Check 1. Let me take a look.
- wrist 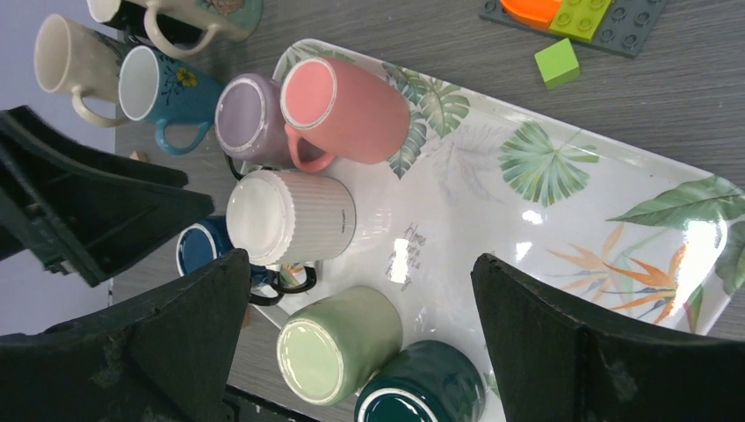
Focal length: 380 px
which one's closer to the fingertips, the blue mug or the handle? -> the handle
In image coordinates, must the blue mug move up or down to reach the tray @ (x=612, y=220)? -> down
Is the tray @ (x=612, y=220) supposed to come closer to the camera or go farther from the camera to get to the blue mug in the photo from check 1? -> farther
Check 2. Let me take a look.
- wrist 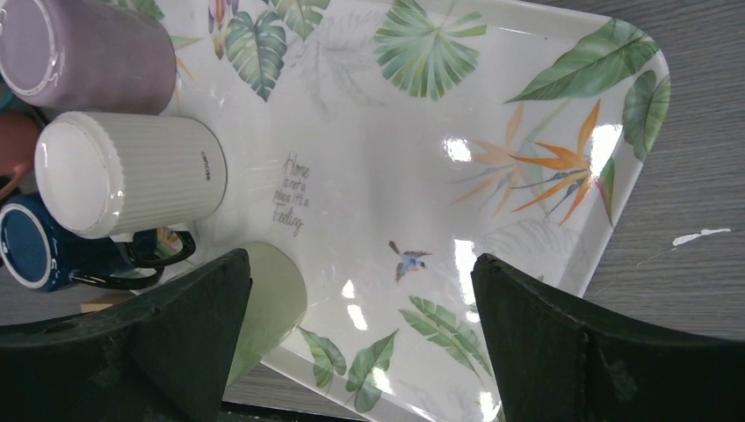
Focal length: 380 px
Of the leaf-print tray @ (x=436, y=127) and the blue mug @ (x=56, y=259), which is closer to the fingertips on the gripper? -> the leaf-print tray
